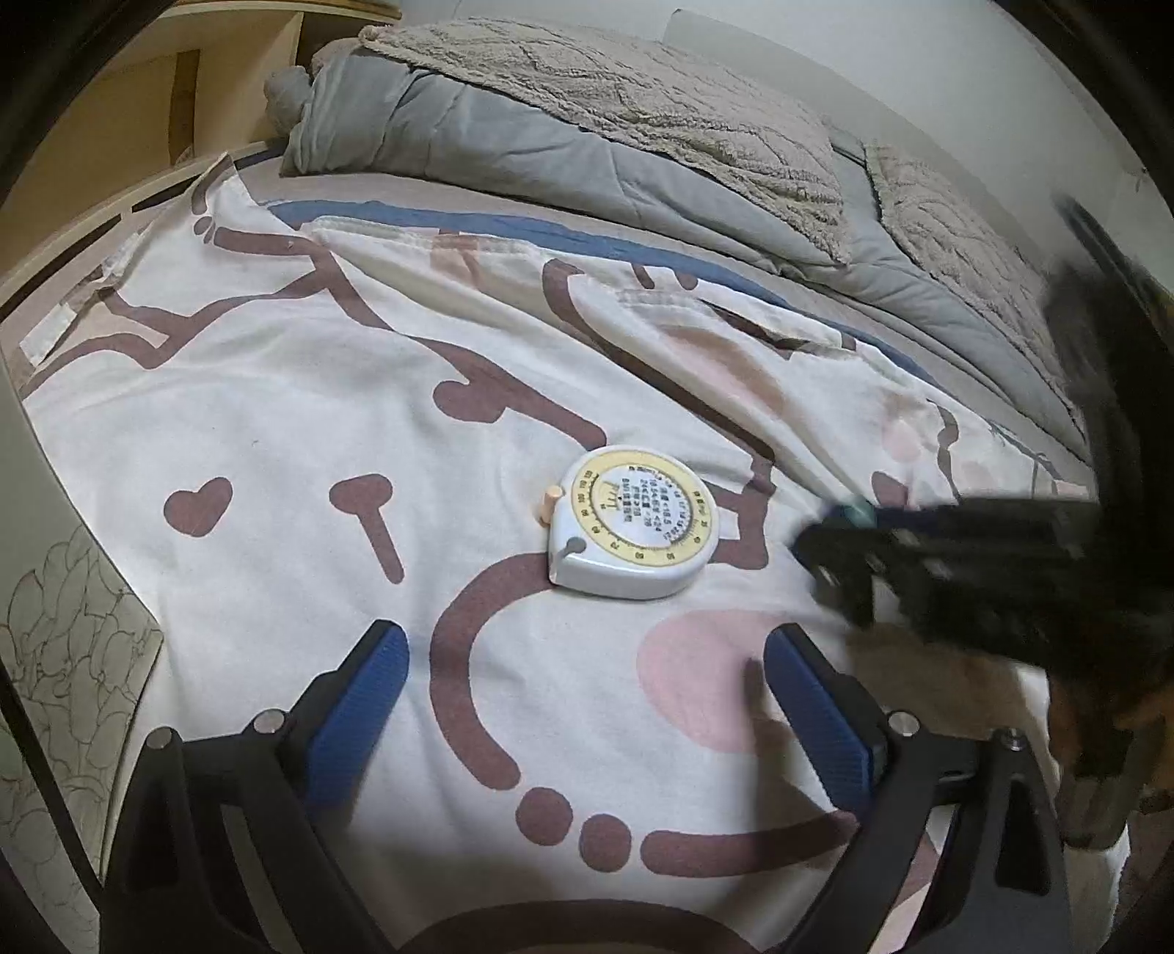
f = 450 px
> Looking at the tape measure, how wide is it? Answer in inches.
2.1 inches.
> How far off is the tape measure from whoever took this picture? Answer in inches.
5.1 inches.
> Calculate the distance from the tape measure located at (632, 531) to the patterned sheet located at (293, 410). Answer in inches.
5.0 inches.
